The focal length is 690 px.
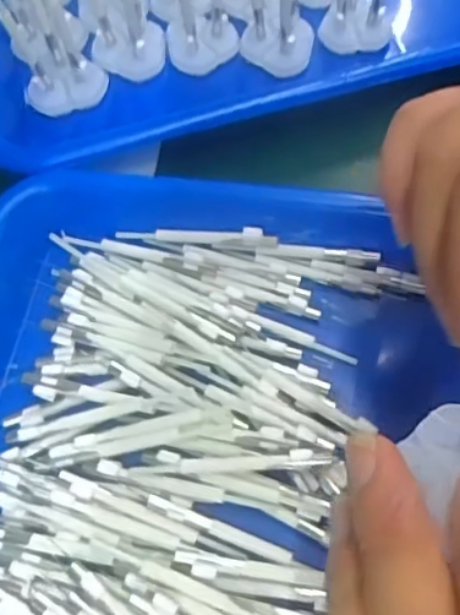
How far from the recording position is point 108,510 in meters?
0.25

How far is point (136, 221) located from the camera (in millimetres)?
298

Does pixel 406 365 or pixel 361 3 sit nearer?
pixel 406 365

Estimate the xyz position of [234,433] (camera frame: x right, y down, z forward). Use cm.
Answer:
(0.2, 4.4, 25.7)

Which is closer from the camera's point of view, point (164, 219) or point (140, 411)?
point (140, 411)

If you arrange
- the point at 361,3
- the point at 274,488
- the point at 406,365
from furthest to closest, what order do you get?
the point at 361,3, the point at 406,365, the point at 274,488

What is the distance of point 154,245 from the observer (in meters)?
0.30

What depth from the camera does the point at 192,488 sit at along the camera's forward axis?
9.97 inches

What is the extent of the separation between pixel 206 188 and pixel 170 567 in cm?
14.1

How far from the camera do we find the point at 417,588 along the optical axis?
0.462 ft

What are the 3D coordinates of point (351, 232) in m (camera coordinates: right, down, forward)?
(0.051, -0.032, 0.283)

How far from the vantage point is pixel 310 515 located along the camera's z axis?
24.3 cm

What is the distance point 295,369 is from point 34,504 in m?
0.10

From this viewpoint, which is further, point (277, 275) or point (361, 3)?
point (361, 3)

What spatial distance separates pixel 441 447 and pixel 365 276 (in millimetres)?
124

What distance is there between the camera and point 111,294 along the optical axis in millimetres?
287

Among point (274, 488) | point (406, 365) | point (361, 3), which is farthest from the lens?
point (361, 3)

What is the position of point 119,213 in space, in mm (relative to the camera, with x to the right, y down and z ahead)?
(-46, -41, 296)

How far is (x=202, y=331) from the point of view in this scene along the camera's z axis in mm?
275

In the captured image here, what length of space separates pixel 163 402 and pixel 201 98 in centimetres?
16.3

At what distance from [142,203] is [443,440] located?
0.553 ft

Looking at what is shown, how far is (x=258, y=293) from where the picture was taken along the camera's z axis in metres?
0.29

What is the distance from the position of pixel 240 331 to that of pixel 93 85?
6.04 inches
